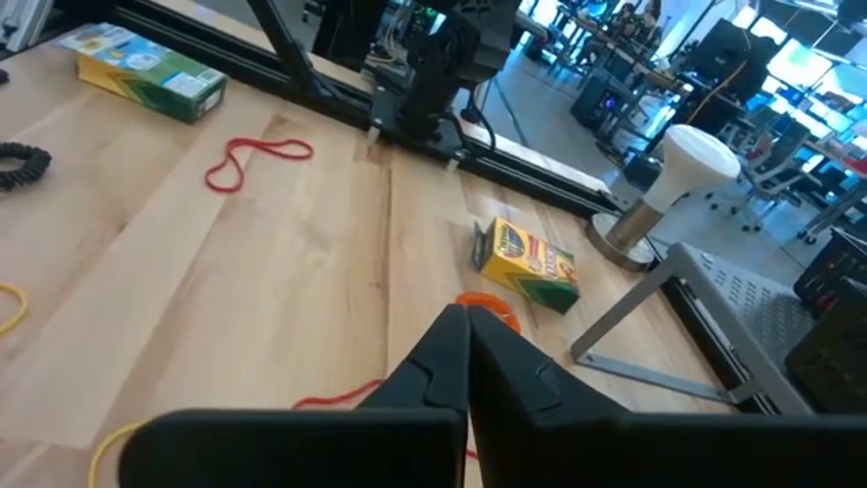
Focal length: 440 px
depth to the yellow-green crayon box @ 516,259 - 41.9 cm
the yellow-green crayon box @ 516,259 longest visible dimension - 11.2 cm
